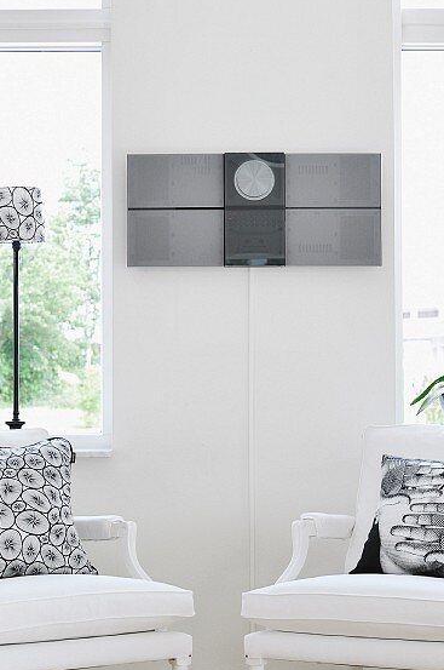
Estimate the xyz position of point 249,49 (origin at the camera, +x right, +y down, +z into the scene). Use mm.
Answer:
(93, -947, 4307)

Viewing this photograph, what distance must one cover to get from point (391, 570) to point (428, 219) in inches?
52.2

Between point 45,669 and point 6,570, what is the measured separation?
34cm

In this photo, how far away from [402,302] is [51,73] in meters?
1.44

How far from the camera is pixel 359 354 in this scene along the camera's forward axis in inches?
169

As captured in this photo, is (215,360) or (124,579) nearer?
(124,579)

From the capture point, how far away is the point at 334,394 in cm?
430

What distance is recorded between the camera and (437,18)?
4.46m

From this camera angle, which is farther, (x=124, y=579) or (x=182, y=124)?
(x=182, y=124)

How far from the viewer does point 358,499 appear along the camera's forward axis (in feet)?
13.1

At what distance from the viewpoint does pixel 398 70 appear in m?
4.47

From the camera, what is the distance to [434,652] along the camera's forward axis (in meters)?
3.39

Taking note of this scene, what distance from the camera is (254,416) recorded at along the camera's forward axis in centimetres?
428

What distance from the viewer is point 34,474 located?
379 centimetres

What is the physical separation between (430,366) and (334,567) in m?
0.77

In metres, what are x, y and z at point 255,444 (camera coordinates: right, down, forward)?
(0.11, 0.35, 4.28)

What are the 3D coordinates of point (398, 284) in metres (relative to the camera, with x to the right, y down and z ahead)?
(0.59, -0.17, 4.42)

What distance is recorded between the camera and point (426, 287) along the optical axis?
14.8ft

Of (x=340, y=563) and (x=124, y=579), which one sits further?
(x=340, y=563)

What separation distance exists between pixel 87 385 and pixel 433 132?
4.85ft

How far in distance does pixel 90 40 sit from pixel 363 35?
36.5 inches
